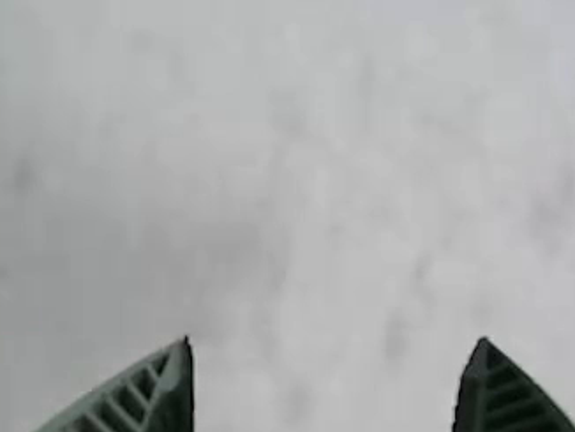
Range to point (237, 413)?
Roughly 17.7 centimetres from the viewpoint.
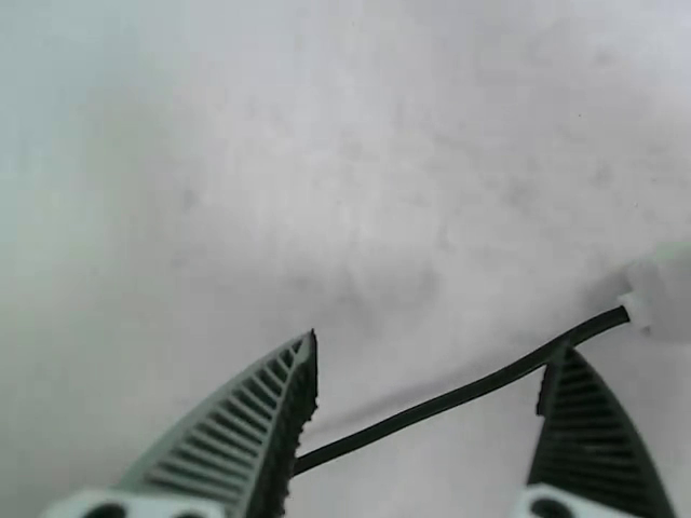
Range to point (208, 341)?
Roughly 17.7 centimetres from the viewpoint.
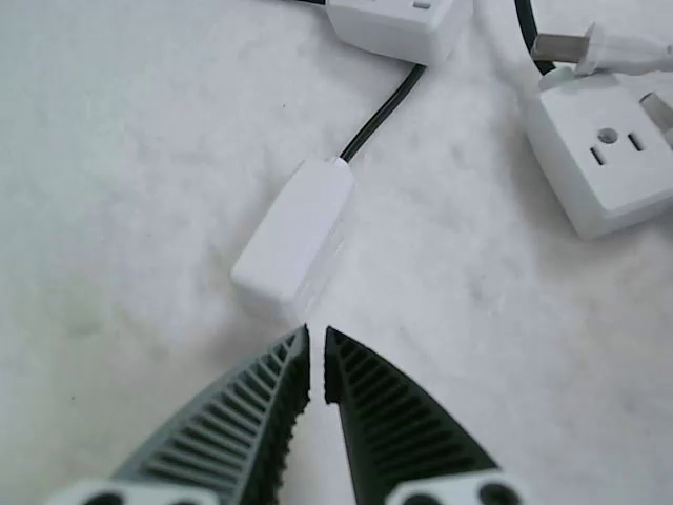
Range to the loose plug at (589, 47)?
Roughly 14.9 centimetres from the viewpoint.
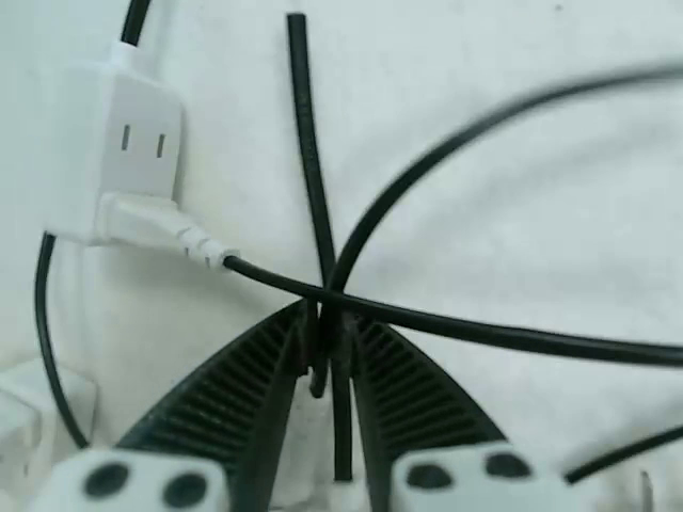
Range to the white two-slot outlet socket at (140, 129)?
Roughly 13.3 centimetres from the viewpoint.
